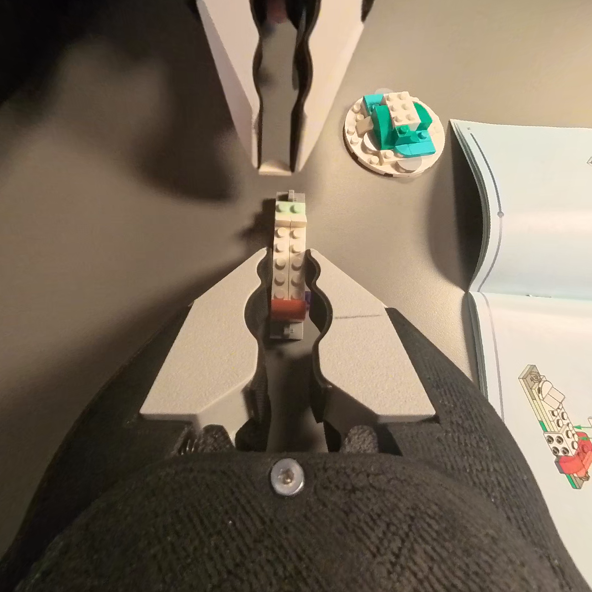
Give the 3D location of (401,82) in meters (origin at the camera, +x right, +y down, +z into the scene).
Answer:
(0.073, -0.149, 0.191)

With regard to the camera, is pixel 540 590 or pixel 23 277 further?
pixel 23 277

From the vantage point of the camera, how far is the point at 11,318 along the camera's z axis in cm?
13.5

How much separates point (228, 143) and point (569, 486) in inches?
9.67

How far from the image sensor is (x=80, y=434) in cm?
6.1

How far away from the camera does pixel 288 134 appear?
17.3cm

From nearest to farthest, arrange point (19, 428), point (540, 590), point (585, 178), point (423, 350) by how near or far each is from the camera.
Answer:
1. point (540, 590)
2. point (423, 350)
3. point (19, 428)
4. point (585, 178)

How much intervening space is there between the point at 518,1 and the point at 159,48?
0.285 metres

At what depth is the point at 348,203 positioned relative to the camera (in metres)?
0.166

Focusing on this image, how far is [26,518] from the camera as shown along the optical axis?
118 millimetres

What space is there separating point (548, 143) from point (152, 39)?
26.4 centimetres

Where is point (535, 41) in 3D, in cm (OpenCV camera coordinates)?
(18.4, -19.7, 21.2)

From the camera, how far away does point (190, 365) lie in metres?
0.076

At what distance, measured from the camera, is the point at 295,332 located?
0.140m

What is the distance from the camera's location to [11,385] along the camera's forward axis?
0.423ft

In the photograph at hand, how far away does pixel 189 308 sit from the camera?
9.7cm

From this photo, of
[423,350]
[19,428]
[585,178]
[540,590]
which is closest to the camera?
[540,590]

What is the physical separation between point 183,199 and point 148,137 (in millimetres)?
49

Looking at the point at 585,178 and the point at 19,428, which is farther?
the point at 585,178

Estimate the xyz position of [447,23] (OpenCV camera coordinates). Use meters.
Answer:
(0.116, -0.209, 0.209)

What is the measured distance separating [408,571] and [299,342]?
10.4 centimetres

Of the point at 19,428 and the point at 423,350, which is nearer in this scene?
the point at 423,350
